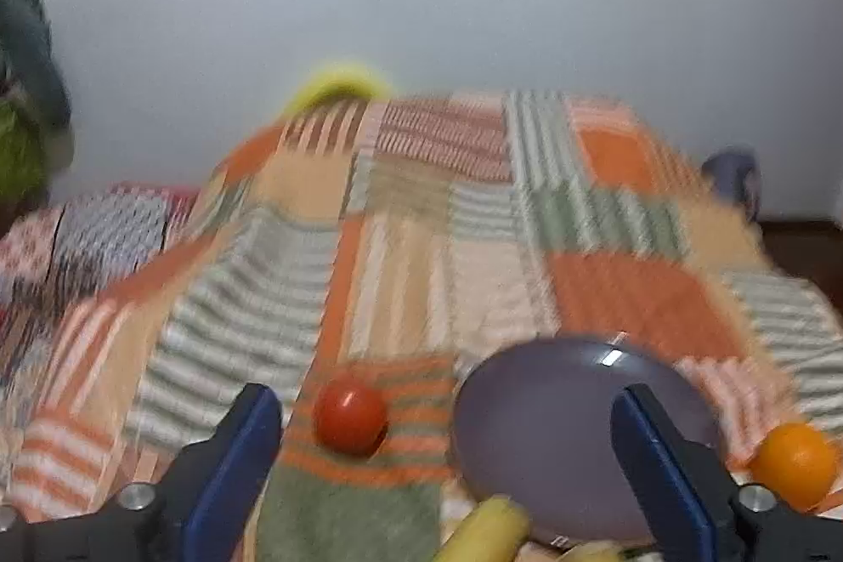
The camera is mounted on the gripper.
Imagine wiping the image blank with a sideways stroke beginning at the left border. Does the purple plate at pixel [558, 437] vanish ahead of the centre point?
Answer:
no
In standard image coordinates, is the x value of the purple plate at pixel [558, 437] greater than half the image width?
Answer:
yes
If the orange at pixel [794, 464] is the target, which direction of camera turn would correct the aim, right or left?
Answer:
right
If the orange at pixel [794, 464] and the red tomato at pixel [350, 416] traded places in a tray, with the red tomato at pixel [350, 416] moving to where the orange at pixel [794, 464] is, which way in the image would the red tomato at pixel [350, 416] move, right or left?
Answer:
right
